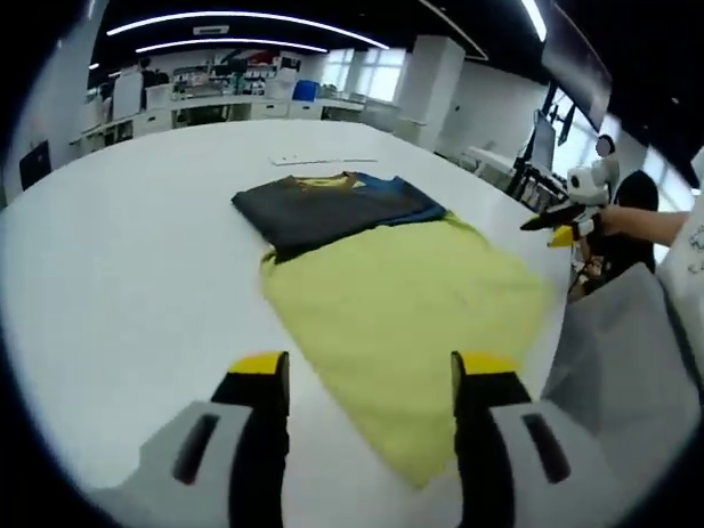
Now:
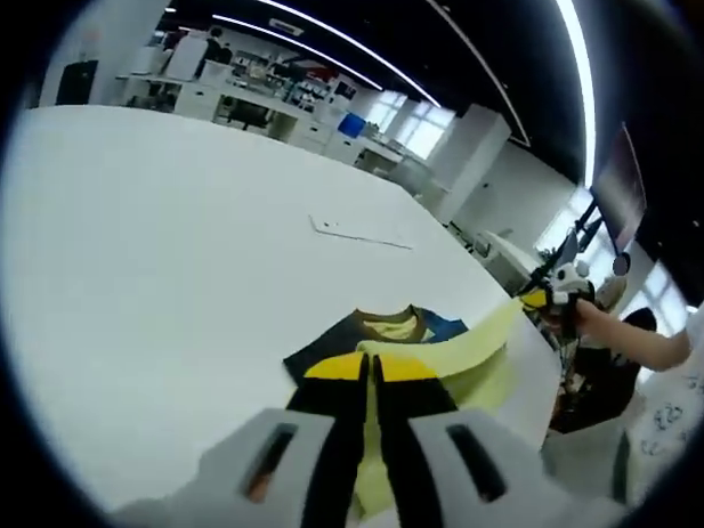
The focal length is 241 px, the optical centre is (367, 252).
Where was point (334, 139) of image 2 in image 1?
[293, 108]
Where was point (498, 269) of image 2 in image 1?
[490, 180]
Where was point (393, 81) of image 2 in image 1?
[335, 40]
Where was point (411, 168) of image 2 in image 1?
[377, 111]
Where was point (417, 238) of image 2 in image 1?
[381, 153]
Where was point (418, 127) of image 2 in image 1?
[374, 74]
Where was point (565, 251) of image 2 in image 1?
[537, 136]
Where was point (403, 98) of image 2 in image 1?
[350, 52]
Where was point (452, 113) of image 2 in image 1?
[402, 50]
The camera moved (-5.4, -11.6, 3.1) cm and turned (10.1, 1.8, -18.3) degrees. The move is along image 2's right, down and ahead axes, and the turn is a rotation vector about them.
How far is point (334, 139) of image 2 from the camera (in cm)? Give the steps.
Match in image 1: (293, 108)
Lens distortion: too large to triangulate
Depth by eye: about 225.8 cm
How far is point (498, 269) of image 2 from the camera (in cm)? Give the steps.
Match in image 1: (490, 180)
Lens distortion: too large to triangulate
Depth by eye: about 242.1 cm
